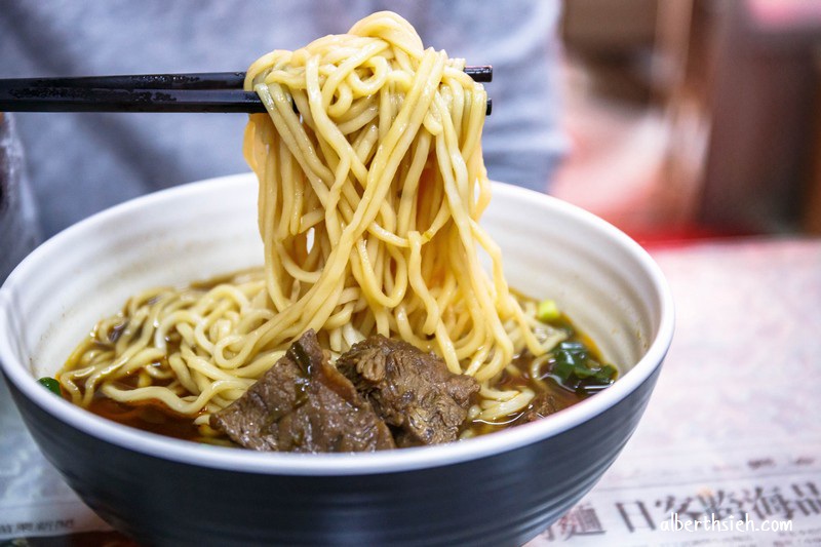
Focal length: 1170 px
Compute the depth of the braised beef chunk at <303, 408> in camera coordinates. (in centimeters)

33.3 centimeters

